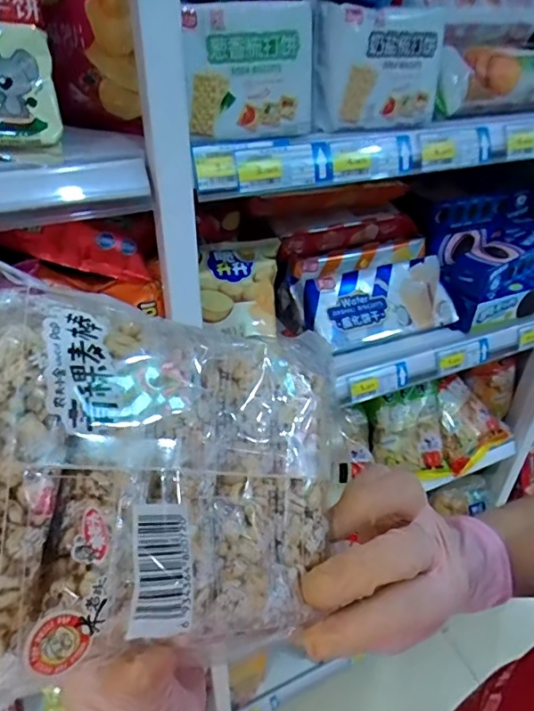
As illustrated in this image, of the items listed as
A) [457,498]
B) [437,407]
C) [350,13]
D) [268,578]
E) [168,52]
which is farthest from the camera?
[457,498]

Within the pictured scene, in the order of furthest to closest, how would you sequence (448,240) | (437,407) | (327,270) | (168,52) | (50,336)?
(437,407)
(448,240)
(327,270)
(168,52)
(50,336)

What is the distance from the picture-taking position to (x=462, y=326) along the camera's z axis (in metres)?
0.748

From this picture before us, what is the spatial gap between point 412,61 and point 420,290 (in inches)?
12.60

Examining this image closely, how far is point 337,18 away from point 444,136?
166mm

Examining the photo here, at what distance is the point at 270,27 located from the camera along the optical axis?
421 millimetres

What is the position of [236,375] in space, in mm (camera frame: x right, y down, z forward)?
(-13, 9, 214)

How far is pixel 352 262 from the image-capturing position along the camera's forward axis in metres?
0.739

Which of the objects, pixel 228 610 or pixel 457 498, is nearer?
pixel 228 610

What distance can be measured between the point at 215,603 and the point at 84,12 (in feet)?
1.495

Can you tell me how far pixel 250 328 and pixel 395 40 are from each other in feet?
1.043

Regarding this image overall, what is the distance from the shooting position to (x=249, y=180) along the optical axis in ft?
1.514

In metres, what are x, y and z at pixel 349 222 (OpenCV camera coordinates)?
(0.123, -0.197, 0.758)

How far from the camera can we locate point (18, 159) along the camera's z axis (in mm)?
403

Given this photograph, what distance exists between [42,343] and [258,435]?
0.089 meters

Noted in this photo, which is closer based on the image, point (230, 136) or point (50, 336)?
point (50, 336)

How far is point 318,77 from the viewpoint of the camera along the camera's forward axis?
0.464 m

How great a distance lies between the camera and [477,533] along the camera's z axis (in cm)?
32.8

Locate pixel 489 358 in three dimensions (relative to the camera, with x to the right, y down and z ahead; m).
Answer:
(0.340, 0.005, 0.777)

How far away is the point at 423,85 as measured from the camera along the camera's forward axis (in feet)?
1.633

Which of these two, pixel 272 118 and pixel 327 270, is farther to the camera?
pixel 327 270

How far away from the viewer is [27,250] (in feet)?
1.553

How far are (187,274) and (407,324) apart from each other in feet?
1.196
